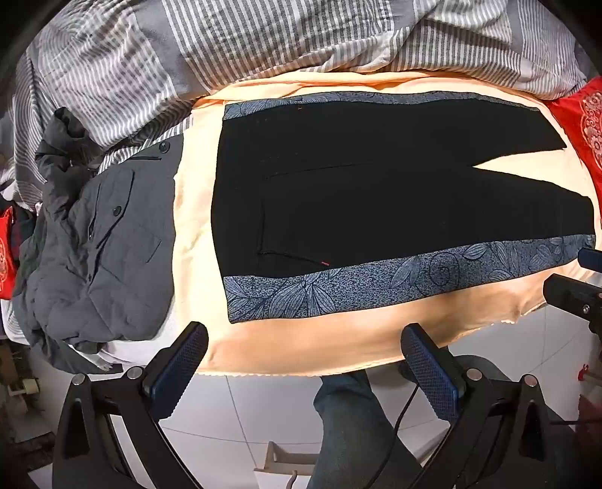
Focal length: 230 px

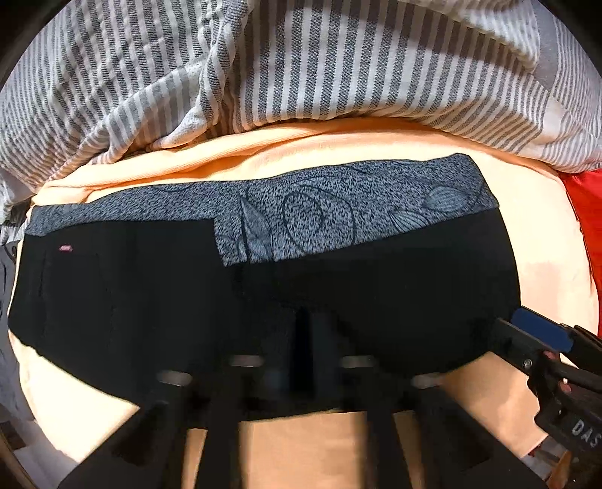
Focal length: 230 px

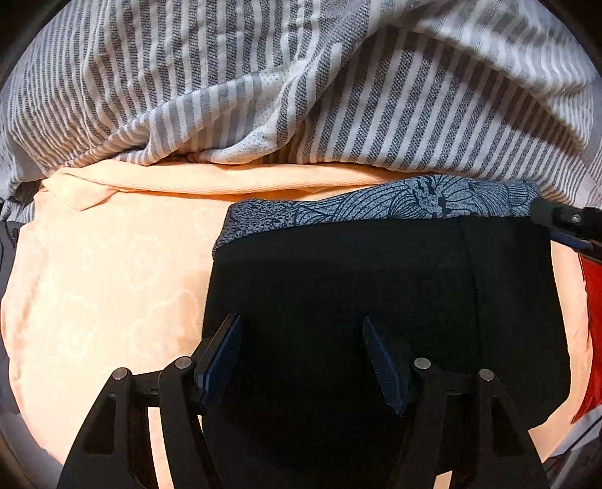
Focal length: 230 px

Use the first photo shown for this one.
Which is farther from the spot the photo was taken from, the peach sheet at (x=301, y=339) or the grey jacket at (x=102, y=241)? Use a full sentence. Of the peach sheet at (x=301, y=339) and the grey jacket at (x=102, y=241), the one farther from the camera is the grey jacket.
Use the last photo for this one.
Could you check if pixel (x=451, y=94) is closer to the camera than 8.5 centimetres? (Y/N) N
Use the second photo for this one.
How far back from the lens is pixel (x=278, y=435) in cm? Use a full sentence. The camera's distance to pixel (x=278, y=435) comes out to 13.9 centimetres.
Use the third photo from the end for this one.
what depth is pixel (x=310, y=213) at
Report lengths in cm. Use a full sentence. In camera coordinates, pixel (x=310, y=213) has a depth of 27.6 centimetres.
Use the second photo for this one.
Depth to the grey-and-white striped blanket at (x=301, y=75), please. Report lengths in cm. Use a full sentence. The grey-and-white striped blanket at (x=301, y=75) is at a depth of 14.5 centimetres.
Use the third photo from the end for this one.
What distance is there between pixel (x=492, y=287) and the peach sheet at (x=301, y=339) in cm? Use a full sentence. Between pixel (x=492, y=287) and the peach sheet at (x=301, y=339), the distance is 28.8 centimetres.
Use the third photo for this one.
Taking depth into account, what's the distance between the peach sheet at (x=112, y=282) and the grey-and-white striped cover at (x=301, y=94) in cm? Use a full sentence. The Euclidean distance from the peach sheet at (x=112, y=282) to the grey-and-white striped cover at (x=301, y=94) measures 22.2 centimetres.
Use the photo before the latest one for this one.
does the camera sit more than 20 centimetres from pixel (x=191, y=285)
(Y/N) N
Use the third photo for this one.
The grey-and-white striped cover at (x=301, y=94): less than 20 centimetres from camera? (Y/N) Y
